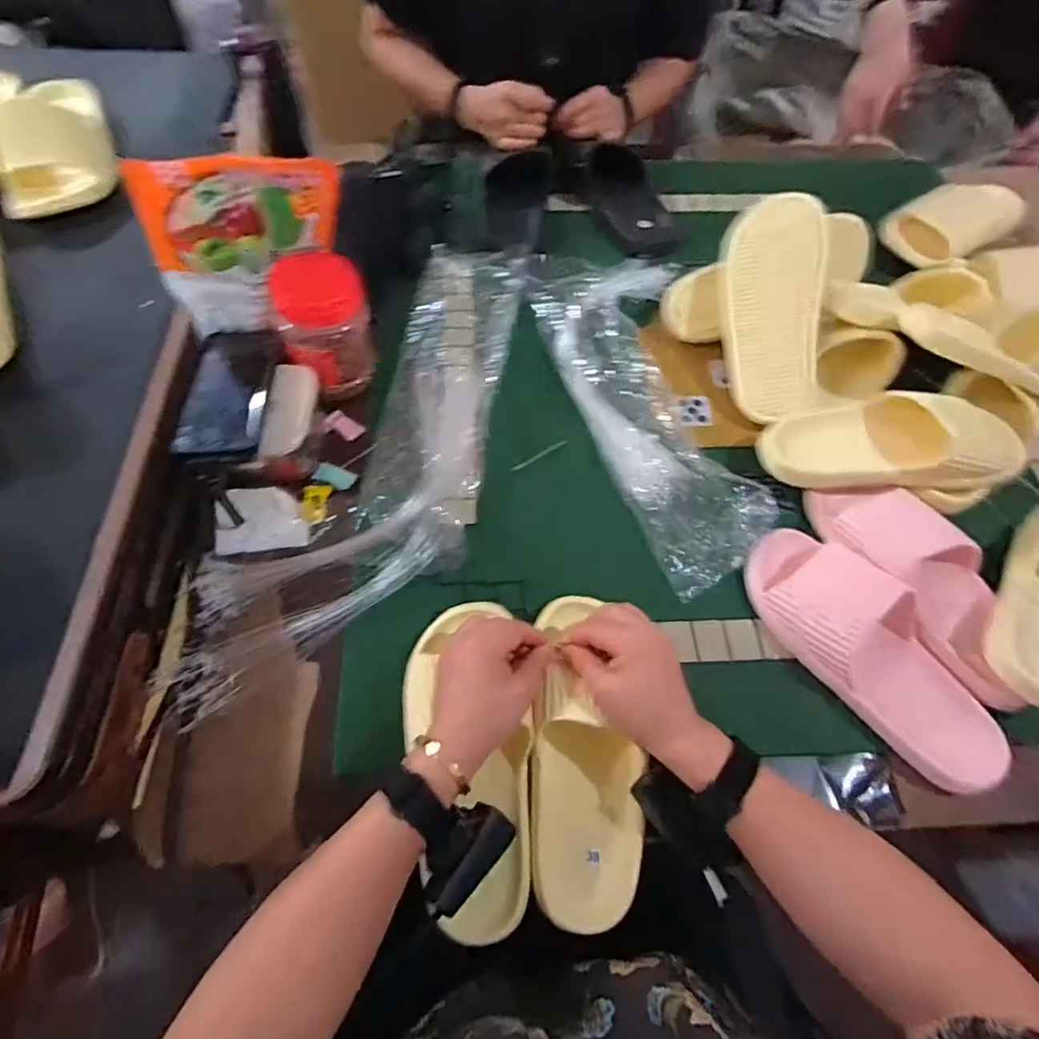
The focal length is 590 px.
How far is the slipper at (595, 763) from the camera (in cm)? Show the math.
Edge pixels: (588, 597), (588, 934)
Real span across the line of sight ≈ 27.2 cm
Span in the image = 934 - 597 = 337 px
Distance from the camera = focal length · real span / span in the image = 590 · 27.2 / 337 = 47.6 cm
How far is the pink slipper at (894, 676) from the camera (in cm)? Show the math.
Edge pixels: (759, 540), (1008, 772)
Real span across the line of sight ≈ 30.3 cm
Span in the image = √((1008 - 759)² + (772 - 540)²) = 340 px
Distance from the camera = focal length · real span / span in the image = 590 · 30.3 / 340 = 52.6 cm
